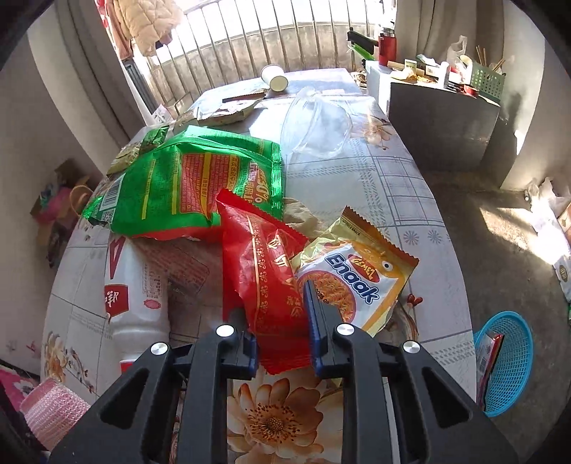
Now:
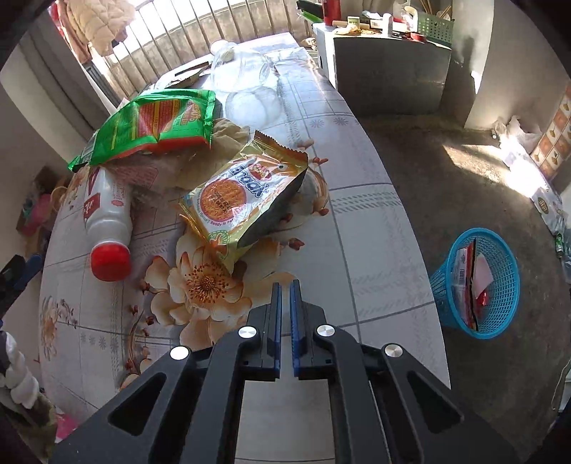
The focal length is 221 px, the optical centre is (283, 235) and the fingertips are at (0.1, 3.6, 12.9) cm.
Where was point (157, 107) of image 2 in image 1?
[207, 162]
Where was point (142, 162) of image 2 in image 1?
[187, 250]
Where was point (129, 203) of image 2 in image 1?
[166, 302]
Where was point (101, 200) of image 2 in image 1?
[129, 299]
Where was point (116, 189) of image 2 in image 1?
[149, 281]
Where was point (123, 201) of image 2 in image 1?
[160, 300]
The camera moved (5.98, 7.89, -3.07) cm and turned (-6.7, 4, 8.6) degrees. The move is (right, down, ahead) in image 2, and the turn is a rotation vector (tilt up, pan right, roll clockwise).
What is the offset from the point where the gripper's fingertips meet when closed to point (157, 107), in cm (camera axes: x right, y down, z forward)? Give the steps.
In image 1: (207, 162)
Lens distortion: too large to triangulate
Estimated depth ~ 19.7 cm
Right of the camera ~ -14.9 cm
Down from the camera ~ -15.2 cm
From the fingertips = (right, down, depth) - fingertips = (-14.9, -15.2, 19.7) - (0.1, 3.6, 12.9) = (-15.0, -18.8, 6.8) cm
Between the fingers? no
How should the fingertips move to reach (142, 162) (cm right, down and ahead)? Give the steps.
In image 1: (187, 250)
Lens distortion: too large to triangulate
Estimated depth ~ 17.8 cm
Right of the camera ~ -14.0 cm
Down from the camera ~ -7.2 cm
From the fingertips = (right, down, depth) - fingertips = (-14.0, -7.2, 17.8) - (0.1, 3.6, 12.9) = (-14.1, -10.8, 4.9) cm
Between the fingers? no
